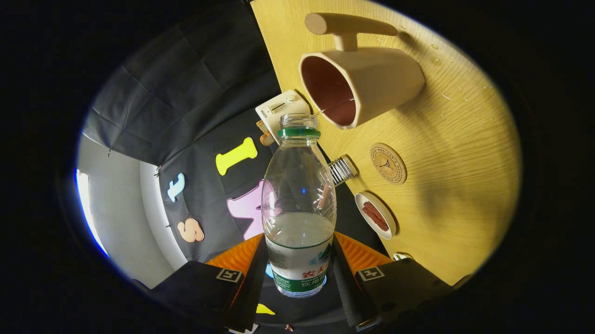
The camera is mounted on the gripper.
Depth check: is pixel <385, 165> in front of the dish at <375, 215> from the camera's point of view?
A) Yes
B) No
A
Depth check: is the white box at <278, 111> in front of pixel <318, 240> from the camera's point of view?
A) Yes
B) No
B
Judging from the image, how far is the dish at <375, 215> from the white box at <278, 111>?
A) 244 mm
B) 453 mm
B
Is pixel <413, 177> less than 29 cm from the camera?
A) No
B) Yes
B
